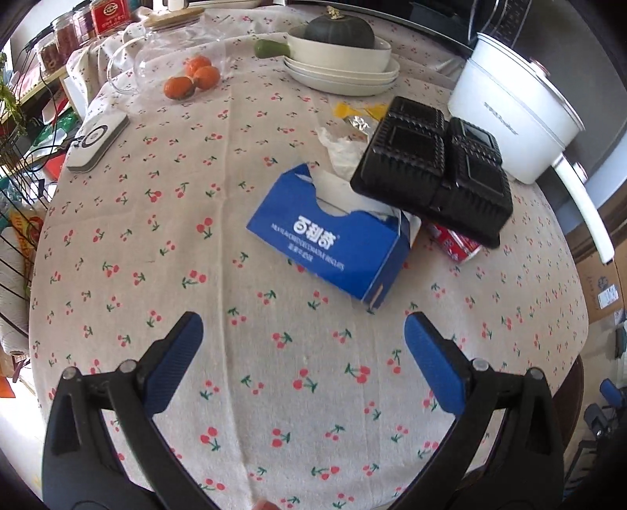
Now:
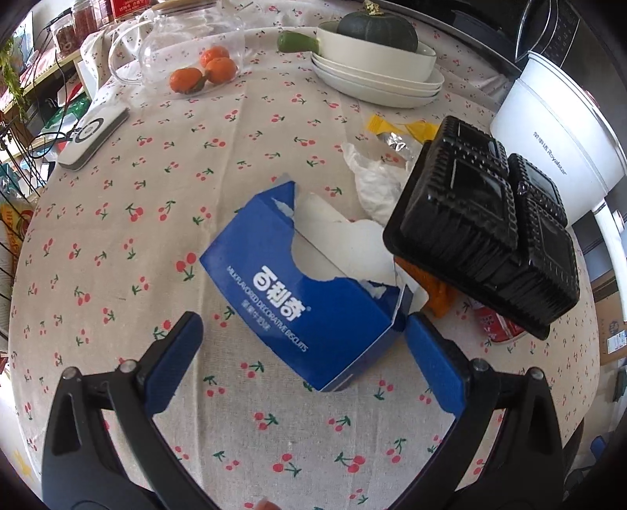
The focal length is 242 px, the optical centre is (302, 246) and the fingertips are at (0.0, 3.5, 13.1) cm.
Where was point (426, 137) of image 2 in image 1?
[381, 115]
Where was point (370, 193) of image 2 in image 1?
[341, 161]
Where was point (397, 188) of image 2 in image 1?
[360, 154]
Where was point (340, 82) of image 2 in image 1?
[310, 80]
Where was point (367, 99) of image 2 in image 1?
[334, 92]
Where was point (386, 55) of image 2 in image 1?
[347, 53]
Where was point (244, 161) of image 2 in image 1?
[240, 148]
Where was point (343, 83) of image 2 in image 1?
[313, 80]
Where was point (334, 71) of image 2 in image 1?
[304, 71]
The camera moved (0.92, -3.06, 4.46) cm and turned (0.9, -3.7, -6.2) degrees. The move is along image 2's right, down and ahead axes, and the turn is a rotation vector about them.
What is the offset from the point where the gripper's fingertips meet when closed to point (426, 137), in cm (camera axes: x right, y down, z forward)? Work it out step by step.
Match in image 1: (381, 115)
Lens distortion: too large to triangulate
Depth by eye ≈ 18.9 cm
Right of the camera ≈ 11.6 cm
Down from the camera ≈ -10.3 cm
Offset = (right, down, depth) − fingertips = (11.6, -10.3, 18.9) − (0.0, 3.5, 13.1) = (11.6, -13.8, 5.8) cm
Would closing now pinch that exact spot? no
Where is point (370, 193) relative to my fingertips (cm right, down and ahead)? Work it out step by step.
Match in image 1: (341, 161)
Lens distortion: too large to triangulate
Depth by eye ≈ 14.7 cm
Right of the camera ≈ 4.3 cm
Down from the camera ≈ -3.4 cm
Offset = (right, down, depth) − fingertips = (4.3, -3.4, 14.7) − (0.0, 3.5, 13.1) = (4.3, -6.9, 1.6) cm
Would closing now pinch that exact spot? no
